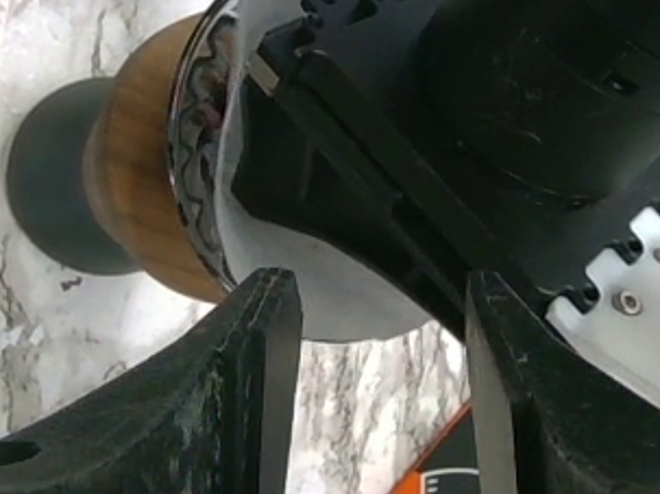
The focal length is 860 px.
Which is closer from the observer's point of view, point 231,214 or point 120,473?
point 120,473

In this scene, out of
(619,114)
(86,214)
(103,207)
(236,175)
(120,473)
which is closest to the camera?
(120,473)

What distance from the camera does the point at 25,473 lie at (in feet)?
0.22

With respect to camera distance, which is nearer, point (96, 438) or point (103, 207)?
point (96, 438)

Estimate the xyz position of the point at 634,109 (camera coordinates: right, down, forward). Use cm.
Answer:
(5.6, -2.5, 15.0)

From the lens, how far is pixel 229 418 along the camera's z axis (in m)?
0.10

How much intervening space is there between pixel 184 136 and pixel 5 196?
0.20 metres

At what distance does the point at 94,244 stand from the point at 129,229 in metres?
0.12

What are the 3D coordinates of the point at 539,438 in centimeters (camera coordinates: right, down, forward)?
(1.9, 1.7, 7.6)

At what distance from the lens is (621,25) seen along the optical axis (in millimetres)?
136

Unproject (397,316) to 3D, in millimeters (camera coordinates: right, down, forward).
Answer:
(19, 19, 234)

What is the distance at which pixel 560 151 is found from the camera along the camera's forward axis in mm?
163

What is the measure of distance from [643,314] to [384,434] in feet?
1.13

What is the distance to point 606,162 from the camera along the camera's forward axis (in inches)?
6.45

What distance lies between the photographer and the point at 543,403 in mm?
85

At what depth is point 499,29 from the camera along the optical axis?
15.5cm

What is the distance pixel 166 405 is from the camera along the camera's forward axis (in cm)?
8.9

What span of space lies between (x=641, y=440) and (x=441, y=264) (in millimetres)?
105

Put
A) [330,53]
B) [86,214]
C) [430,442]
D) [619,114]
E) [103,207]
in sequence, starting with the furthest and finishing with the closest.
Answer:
[430,442]
[86,214]
[103,207]
[330,53]
[619,114]

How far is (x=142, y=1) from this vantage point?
0.41 m

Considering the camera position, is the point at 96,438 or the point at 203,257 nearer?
the point at 96,438

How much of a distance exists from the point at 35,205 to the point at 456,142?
0.25 meters

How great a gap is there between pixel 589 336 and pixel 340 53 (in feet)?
0.25
